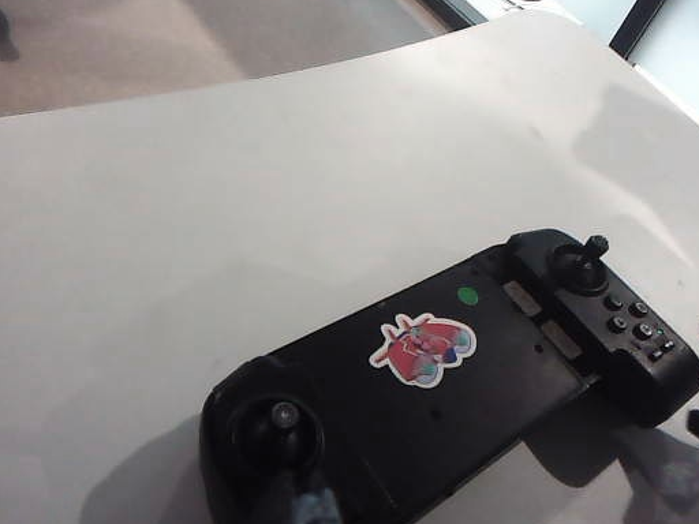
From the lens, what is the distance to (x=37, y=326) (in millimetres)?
264

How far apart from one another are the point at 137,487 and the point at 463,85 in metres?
0.344

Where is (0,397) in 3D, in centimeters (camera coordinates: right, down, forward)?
(-13.5, 5.2, 24.4)

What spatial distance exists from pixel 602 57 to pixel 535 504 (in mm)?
402

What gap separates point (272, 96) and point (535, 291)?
20.5cm

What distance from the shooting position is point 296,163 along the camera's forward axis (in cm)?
36.1

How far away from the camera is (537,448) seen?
286 millimetres

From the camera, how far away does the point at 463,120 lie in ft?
1.393

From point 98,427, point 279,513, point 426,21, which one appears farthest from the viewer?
point 426,21

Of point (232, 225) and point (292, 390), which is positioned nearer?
point (292, 390)

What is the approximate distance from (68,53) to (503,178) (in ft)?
4.365

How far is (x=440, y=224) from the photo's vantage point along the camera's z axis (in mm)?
359

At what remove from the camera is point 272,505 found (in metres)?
0.089

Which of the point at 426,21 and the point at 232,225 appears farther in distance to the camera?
the point at 426,21

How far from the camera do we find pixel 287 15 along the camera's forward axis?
5.659ft

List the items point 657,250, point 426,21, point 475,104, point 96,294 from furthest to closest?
point 426,21
point 475,104
point 657,250
point 96,294

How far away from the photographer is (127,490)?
235 millimetres

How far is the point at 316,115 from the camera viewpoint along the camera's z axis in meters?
0.391

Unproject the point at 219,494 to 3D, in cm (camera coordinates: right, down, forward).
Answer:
(-4.9, 8.8, 23.7)

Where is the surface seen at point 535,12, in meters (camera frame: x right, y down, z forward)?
(0.165, -0.221, 0.545)

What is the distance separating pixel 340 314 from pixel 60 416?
128 mm

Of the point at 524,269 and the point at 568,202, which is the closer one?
the point at 524,269

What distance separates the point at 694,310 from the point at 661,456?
4.21 inches
